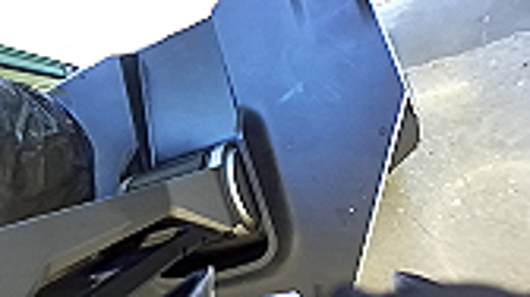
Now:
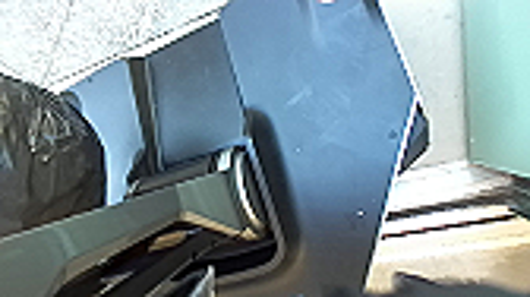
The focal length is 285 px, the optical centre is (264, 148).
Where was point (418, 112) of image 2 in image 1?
[408, 108]
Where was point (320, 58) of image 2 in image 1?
[311, 55]
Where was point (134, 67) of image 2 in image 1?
[126, 65]
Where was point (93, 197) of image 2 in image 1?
[80, 193]
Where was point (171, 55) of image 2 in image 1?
[164, 52]
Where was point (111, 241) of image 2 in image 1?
[96, 236]
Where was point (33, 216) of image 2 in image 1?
[18, 210]
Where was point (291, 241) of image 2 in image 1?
[282, 238]
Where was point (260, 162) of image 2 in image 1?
[251, 159]
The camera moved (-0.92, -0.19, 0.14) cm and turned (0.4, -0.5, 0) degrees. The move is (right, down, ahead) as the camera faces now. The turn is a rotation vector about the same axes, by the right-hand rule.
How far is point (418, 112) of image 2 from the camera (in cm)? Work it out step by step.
In image 1: (408, 108)
Lens distortion: small
With the camera's turn undone = (408, 108) rotated by (-0.4, 0.5, 0) degrees = (411, 110)
Parallax in x = 411 − 418 = -7 px, too small to triangulate
Estimated depth ≈ 37.5 cm
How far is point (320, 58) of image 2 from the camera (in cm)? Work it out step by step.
In image 1: (311, 55)
Lens distortion: small
With the camera's turn undone = (311, 55) rotated by (-0.4, 0.5, 0) degrees = (313, 57)
Parallax in x = 313 − 320 = -7 px, too small to triangulate
Estimated depth ≈ 41.1 cm
